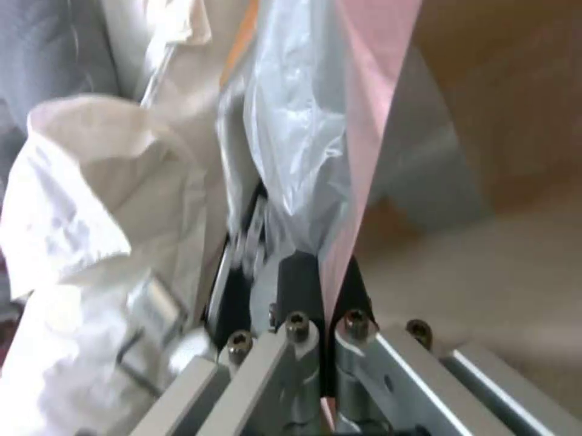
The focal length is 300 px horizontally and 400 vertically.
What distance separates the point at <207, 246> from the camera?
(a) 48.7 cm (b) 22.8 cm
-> a
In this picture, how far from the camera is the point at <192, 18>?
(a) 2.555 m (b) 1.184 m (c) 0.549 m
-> c
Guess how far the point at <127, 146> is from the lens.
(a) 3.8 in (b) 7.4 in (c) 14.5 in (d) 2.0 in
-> c
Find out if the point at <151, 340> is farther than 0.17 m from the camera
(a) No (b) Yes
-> b
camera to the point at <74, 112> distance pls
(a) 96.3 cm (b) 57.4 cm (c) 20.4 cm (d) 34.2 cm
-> d
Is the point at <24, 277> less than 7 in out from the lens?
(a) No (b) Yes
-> a
